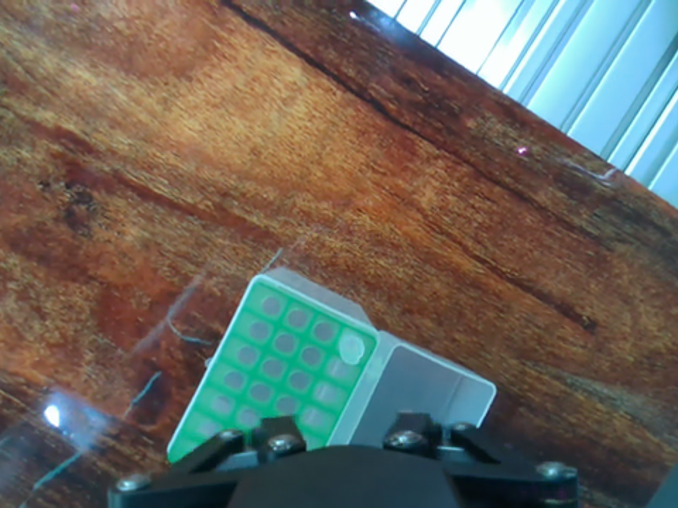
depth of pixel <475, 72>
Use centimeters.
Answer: about 51.1 cm
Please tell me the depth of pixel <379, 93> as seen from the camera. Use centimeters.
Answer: about 50.9 cm
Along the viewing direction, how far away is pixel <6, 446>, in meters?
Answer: about 0.525 m
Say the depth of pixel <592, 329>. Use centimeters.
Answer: about 52.4 cm
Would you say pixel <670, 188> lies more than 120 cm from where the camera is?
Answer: nope
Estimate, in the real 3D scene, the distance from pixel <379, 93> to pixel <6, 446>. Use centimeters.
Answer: about 41.3 cm
